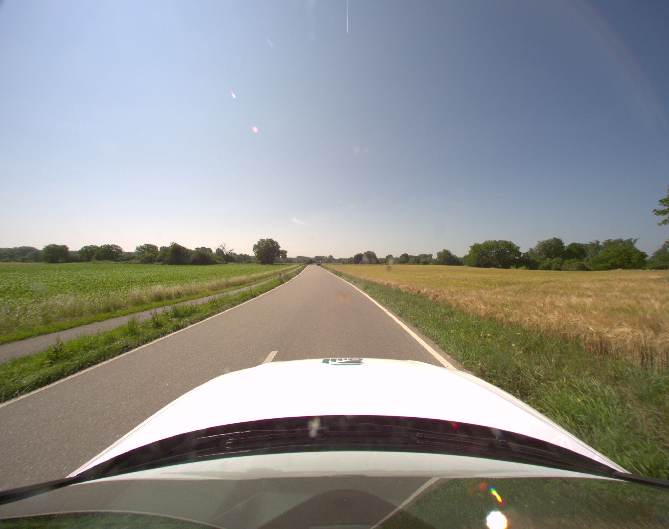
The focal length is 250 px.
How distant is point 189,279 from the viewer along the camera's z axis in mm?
36085

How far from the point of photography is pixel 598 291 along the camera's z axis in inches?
422

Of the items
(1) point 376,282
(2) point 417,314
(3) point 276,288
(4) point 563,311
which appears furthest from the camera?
(1) point 376,282

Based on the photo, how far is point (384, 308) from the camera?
8.78 meters

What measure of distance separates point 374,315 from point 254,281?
25.8 metres

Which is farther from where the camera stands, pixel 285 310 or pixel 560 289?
pixel 560 289

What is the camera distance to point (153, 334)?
589 centimetres

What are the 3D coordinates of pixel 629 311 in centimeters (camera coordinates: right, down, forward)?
(611, 99, 526)

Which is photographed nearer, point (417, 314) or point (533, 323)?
point (533, 323)

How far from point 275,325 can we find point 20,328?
7.28 metres

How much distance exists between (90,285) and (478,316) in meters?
34.6

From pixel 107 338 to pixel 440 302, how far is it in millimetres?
9492

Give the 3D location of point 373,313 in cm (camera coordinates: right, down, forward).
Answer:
(110, 160, 803)

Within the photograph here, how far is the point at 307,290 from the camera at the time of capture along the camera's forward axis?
16043mm

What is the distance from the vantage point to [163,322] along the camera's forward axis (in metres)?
6.86

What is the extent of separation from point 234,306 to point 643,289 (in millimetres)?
16702

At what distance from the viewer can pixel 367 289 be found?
14.4m

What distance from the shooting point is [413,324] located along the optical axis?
20.8ft

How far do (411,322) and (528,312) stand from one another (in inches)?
101

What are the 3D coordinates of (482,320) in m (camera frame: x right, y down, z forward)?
(3.56, 1.42, 6.24)

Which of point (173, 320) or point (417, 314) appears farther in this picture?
point (173, 320)

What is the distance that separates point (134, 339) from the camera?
218 inches

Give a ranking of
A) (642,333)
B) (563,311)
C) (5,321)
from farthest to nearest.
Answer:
1. (5,321)
2. (563,311)
3. (642,333)
